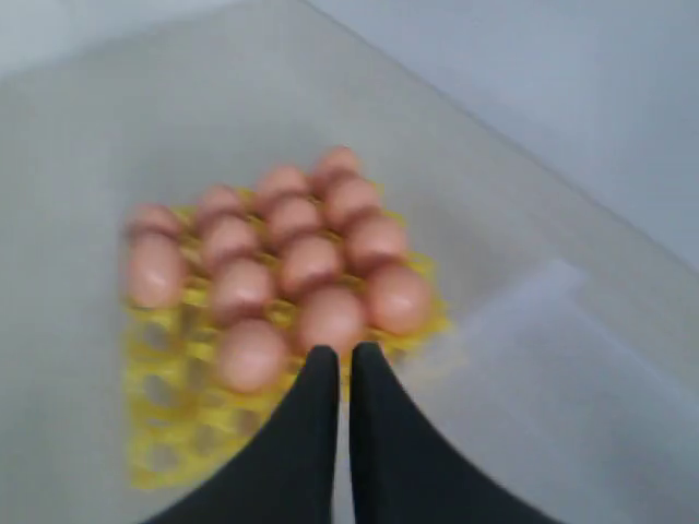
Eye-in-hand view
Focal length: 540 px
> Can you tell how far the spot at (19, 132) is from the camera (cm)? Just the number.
67.0
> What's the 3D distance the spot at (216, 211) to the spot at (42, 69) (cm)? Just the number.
56.5
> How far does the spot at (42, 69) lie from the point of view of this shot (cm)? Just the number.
79.3
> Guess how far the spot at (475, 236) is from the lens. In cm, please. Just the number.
45.9
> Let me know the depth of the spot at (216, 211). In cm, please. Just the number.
41.0
